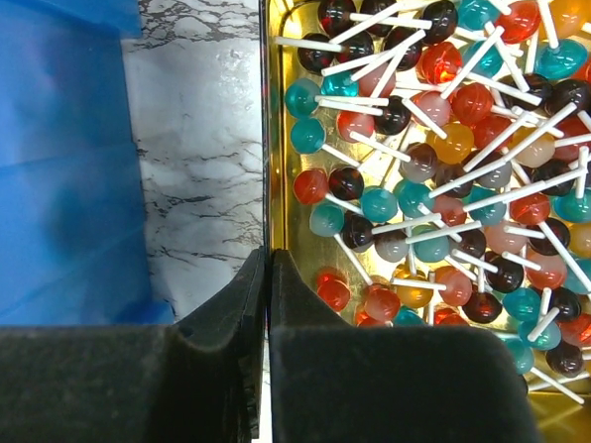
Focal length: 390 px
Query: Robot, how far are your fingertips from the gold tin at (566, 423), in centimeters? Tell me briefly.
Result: The gold tin at (566, 423) lies roughly 14.7 centimeters from the fingertips.
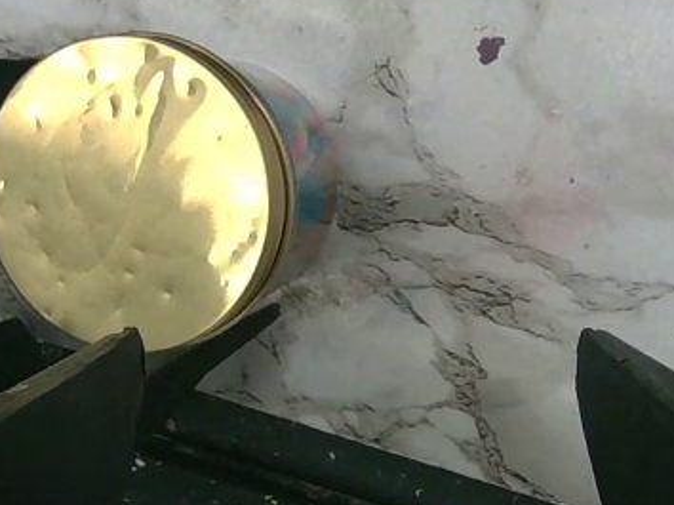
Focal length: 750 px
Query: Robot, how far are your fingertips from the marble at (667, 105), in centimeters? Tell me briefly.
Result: The marble at (667, 105) lies roughly 13.9 centimeters from the fingertips.
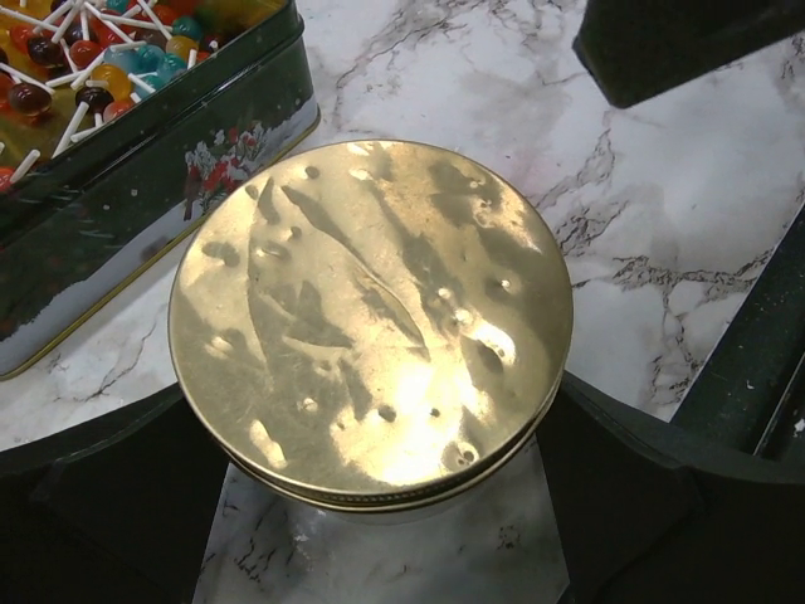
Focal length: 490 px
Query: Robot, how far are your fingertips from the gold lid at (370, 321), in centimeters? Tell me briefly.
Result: The gold lid at (370, 321) lies roughly 5.6 centimeters from the fingertips.
